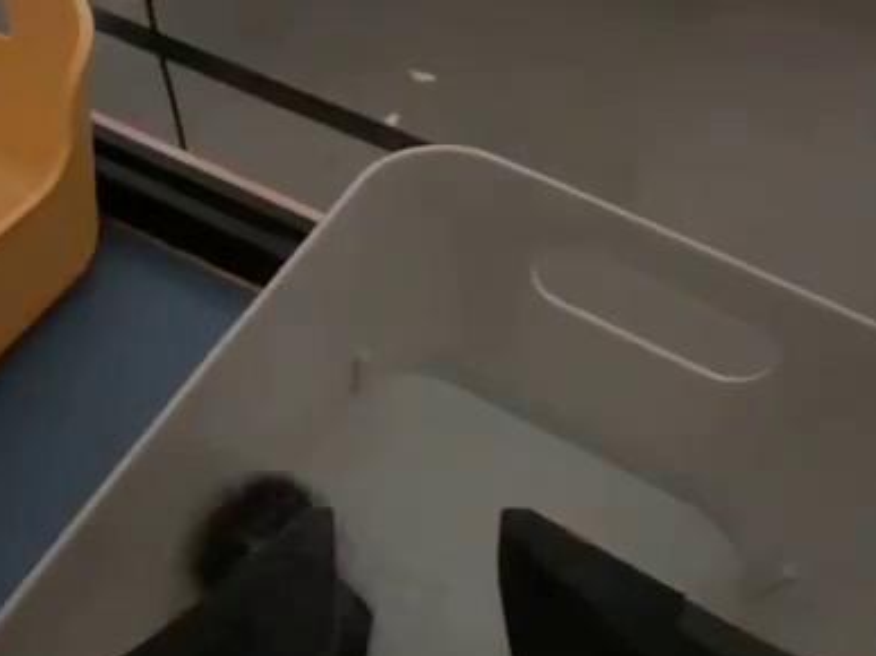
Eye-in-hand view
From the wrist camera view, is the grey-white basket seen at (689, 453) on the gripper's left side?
no
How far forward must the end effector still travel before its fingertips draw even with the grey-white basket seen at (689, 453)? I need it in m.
0.086 m from the fingertips.
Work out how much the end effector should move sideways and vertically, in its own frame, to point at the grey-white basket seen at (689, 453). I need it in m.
The gripper should go 0.079 m right and 0.025 m down.
